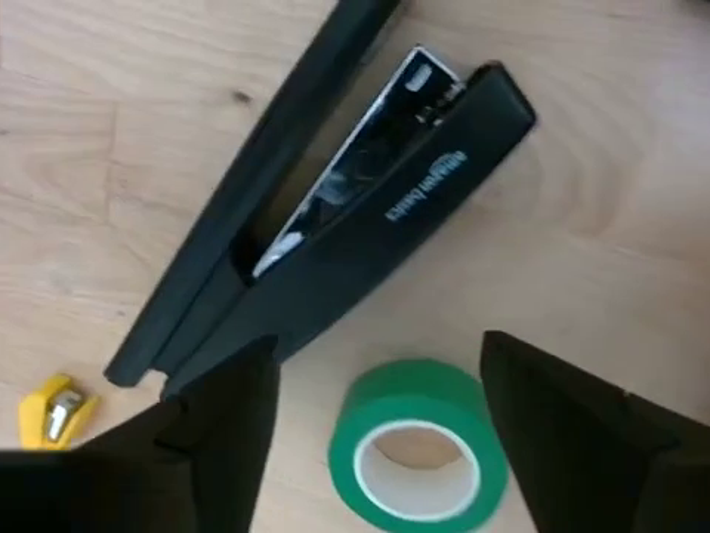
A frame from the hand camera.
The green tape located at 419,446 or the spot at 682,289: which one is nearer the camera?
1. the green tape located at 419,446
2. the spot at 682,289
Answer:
2.
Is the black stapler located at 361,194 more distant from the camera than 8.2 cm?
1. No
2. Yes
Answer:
2.
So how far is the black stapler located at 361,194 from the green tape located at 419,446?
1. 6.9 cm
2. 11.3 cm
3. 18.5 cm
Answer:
2.
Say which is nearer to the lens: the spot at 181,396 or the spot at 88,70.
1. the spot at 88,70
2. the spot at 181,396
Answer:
2.
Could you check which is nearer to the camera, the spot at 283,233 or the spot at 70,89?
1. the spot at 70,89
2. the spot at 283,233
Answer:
2.
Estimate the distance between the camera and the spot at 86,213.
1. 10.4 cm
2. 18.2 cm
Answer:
2.
